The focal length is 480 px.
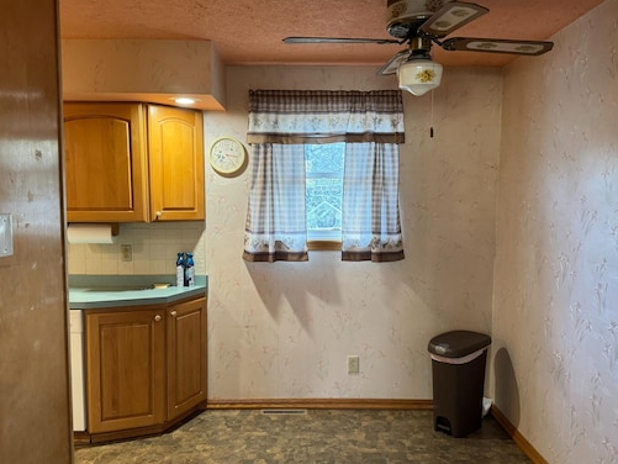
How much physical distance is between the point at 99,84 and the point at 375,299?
2243 mm

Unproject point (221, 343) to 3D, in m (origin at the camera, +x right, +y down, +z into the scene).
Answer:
(-0.64, 0.81, 3.48)

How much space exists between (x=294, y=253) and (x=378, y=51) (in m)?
1.40

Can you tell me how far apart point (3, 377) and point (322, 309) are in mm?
2386

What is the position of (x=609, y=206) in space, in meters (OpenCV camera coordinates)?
(1.33, -0.11, 2.13)

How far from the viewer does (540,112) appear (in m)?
2.80

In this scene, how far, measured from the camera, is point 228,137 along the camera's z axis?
11.1 ft

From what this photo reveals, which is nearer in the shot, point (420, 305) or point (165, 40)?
point (165, 40)

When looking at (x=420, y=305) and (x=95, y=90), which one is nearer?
(x=95, y=90)

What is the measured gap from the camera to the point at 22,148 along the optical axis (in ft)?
4.61

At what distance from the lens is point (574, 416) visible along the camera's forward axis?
93.1 inches

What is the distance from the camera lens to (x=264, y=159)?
130 inches

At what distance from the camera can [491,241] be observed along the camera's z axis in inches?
136

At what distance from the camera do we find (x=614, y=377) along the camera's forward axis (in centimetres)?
205

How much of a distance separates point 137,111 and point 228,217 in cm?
91

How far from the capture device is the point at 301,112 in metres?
3.31

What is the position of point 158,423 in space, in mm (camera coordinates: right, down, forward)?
(-964, 1230, 3049)

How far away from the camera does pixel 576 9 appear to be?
229cm

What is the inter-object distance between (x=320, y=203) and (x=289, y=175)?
330 mm

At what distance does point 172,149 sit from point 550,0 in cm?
228

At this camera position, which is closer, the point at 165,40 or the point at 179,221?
the point at 165,40
